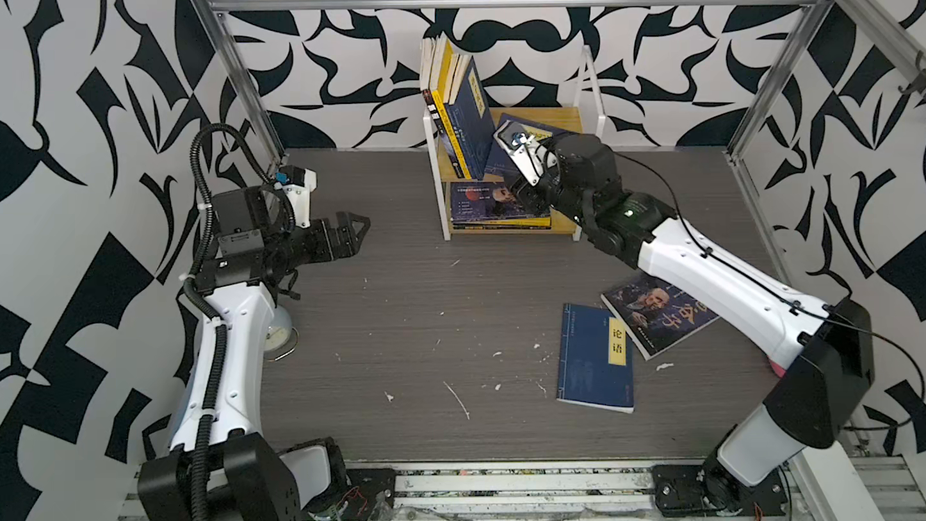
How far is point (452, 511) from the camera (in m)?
0.743
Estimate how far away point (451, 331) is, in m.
0.933
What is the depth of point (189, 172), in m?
0.586
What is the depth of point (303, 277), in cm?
70.9
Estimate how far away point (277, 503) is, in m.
0.417
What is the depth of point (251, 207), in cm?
61.8
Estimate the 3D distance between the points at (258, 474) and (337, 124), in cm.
95.0
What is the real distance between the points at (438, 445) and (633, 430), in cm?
32.8
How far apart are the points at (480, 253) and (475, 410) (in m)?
0.312
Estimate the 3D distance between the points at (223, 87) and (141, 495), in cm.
88.3
